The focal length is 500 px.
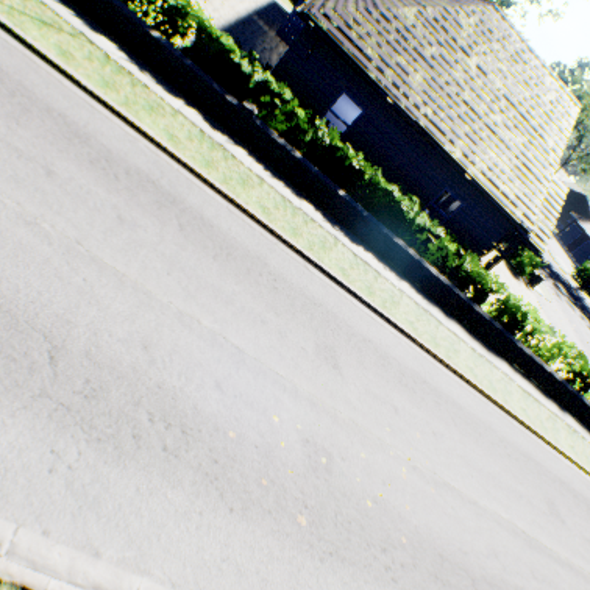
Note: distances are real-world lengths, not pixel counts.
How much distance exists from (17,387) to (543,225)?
18935 millimetres

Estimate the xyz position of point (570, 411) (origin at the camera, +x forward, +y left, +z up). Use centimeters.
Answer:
(1911, -1105, -466)

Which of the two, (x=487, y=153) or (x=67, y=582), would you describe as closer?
(x=67, y=582)

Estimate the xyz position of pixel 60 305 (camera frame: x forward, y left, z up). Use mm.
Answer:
(6953, 3124, -146)

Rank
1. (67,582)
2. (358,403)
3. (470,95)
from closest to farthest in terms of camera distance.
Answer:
1. (67,582)
2. (358,403)
3. (470,95)

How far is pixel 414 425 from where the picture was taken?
35.6ft

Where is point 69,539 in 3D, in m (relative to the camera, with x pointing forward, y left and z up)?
(5.15, 2.25, -2.47)

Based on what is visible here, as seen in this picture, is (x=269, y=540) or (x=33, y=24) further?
(x=33, y=24)

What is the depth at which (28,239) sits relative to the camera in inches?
290

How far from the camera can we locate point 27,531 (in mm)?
4976

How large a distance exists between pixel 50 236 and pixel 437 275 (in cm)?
1220

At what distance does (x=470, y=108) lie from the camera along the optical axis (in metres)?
17.7

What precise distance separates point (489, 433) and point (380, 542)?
660 cm

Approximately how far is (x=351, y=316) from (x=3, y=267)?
766 centimetres

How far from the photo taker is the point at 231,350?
8.58 meters

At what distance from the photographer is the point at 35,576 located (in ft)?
15.3

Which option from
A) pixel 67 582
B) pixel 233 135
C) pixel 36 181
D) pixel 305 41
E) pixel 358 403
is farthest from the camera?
pixel 305 41

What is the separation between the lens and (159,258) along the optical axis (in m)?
8.96

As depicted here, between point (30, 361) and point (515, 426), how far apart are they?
1345cm

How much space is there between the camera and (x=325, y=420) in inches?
353

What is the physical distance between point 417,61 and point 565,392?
13.5 metres

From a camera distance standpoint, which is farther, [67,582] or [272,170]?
[272,170]

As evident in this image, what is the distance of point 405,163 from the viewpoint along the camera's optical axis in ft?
57.7
